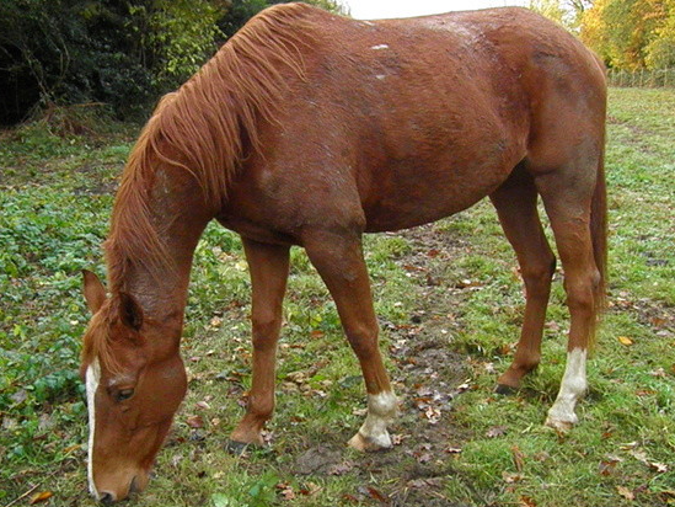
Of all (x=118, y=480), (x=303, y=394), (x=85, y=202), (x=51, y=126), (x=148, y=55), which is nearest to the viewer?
(x=118, y=480)

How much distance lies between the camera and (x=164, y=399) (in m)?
2.73

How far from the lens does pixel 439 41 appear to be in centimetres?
343

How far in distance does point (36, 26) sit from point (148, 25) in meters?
2.61

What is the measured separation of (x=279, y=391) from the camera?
13.0 feet

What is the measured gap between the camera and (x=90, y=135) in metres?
13.2

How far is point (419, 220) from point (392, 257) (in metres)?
3.11

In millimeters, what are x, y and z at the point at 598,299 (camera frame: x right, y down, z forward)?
(1597, 284, 3924)

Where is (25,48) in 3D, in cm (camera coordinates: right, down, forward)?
(-649, -425, 1302)

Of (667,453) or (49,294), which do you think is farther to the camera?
(49,294)

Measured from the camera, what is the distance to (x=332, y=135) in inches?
118

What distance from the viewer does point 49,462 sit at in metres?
3.16

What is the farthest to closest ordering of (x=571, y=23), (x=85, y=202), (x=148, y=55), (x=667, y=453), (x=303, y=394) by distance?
1. (x=571, y=23)
2. (x=148, y=55)
3. (x=85, y=202)
4. (x=303, y=394)
5. (x=667, y=453)

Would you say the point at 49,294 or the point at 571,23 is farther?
the point at 571,23

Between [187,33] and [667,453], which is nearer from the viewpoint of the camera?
[667,453]

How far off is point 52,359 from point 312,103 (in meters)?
2.27

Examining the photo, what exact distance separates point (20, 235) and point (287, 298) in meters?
2.71

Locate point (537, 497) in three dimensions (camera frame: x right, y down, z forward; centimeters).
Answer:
(92, 113, 293)

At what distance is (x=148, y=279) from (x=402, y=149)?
1.41m

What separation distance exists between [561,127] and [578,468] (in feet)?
5.95

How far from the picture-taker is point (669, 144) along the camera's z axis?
45.3ft

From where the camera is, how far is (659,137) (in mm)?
15313

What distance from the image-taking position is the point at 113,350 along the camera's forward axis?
2.59 meters
